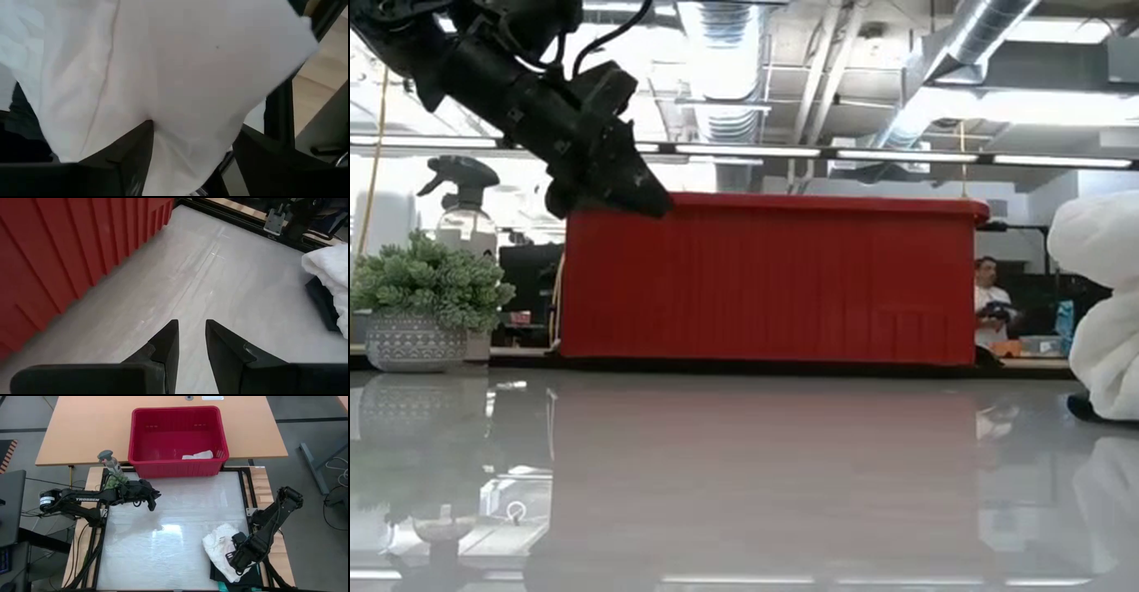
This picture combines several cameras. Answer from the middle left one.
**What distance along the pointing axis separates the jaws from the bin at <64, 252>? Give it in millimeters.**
99 mm.

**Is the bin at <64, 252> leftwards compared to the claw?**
Yes.

